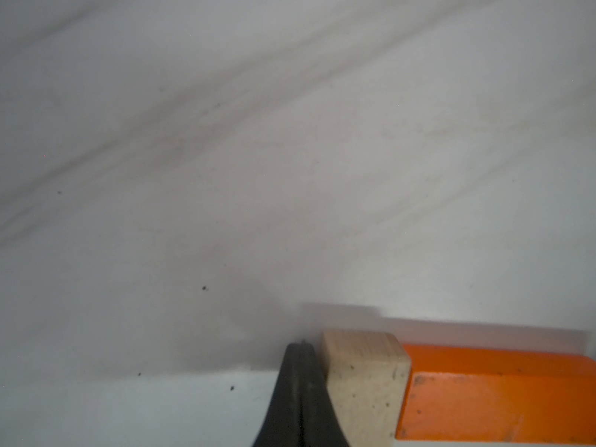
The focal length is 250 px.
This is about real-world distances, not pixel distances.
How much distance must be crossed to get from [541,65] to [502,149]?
0.03 meters

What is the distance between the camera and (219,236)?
8.5 cm

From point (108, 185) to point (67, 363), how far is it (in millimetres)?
63

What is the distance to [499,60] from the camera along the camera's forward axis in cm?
7.9

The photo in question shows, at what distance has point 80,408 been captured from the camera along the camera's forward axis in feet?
0.31

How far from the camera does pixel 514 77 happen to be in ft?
0.26

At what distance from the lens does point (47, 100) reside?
0.07m

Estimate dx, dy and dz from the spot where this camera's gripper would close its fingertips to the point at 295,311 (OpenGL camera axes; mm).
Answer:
(-2, 18, 3)

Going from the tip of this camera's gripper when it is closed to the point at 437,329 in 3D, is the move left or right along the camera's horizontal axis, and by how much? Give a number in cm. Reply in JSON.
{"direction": "right", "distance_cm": 5.3}

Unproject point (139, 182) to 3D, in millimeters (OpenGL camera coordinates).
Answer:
(-50, 12, -80)

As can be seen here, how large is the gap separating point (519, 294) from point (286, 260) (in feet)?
0.30

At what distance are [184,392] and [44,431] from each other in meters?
0.05

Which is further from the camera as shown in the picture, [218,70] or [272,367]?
[272,367]

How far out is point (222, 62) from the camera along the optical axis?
2.92 inches

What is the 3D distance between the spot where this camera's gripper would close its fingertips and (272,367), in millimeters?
11

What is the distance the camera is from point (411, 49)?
76 millimetres

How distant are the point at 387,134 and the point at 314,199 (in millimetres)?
31

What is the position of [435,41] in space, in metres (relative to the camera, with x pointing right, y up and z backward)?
(0.043, 0.053, -0.076)

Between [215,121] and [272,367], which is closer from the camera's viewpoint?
[215,121]

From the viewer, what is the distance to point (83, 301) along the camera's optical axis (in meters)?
0.09

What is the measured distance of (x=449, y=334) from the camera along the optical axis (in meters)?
0.10

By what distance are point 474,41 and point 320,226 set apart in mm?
73

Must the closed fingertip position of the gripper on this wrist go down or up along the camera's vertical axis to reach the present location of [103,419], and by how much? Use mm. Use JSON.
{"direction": "down", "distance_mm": 21}

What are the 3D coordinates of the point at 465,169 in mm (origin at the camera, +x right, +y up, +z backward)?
(57, 17, -85)
